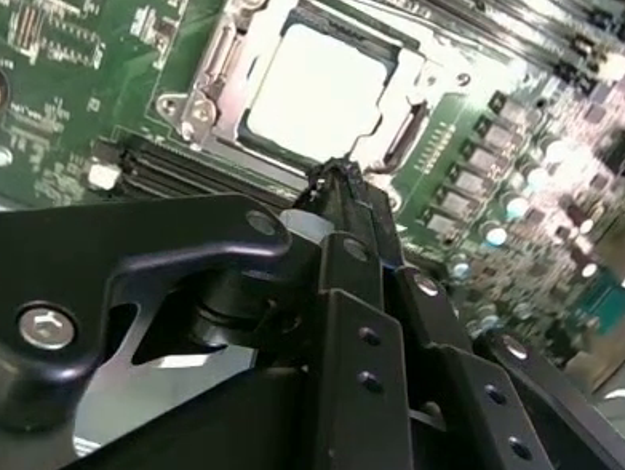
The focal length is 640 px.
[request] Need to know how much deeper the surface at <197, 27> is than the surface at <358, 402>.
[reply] 0.15 m
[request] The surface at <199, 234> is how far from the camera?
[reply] 0.10 m
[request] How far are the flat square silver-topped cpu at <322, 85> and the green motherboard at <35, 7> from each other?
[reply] 0.10 m
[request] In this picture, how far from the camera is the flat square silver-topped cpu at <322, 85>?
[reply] 0.23 m
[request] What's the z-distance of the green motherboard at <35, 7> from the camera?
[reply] 0.22 m
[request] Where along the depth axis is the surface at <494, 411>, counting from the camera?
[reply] 0.09 m
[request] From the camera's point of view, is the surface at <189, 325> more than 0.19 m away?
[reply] No
